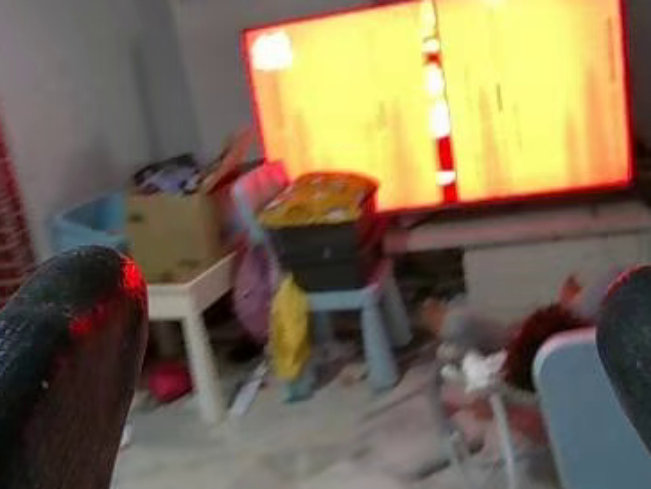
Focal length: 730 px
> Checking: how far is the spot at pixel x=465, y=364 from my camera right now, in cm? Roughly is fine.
137
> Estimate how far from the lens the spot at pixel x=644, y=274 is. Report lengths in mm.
96
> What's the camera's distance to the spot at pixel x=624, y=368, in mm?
96
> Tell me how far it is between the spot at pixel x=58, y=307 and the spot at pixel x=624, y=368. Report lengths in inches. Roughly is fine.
3
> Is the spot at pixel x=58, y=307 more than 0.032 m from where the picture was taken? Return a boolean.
True
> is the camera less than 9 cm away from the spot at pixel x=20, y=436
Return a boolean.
True
